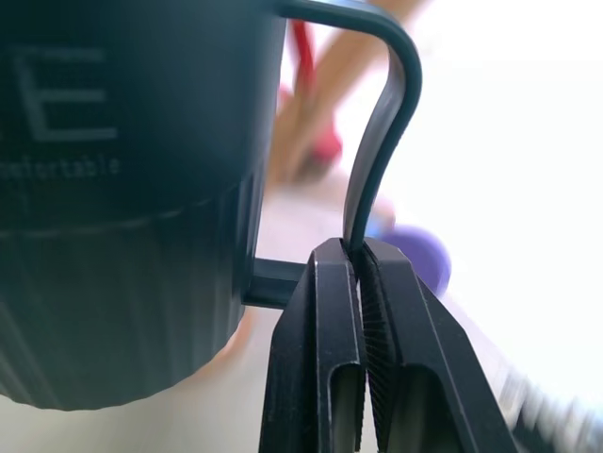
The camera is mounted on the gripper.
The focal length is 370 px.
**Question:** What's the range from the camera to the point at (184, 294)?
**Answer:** 7.7 centimeters or so.

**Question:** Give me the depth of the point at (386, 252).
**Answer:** Around 8.2 centimeters.

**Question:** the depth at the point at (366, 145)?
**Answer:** It's 8.0 centimeters away.

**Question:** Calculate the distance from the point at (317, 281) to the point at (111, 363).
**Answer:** Close to 4.9 centimeters.

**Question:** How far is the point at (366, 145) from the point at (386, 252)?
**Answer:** Close to 2.4 centimeters.

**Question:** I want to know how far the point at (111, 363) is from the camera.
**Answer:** It's about 8.0 centimeters away.

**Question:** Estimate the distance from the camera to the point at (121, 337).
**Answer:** 7.6 centimeters, roughly.

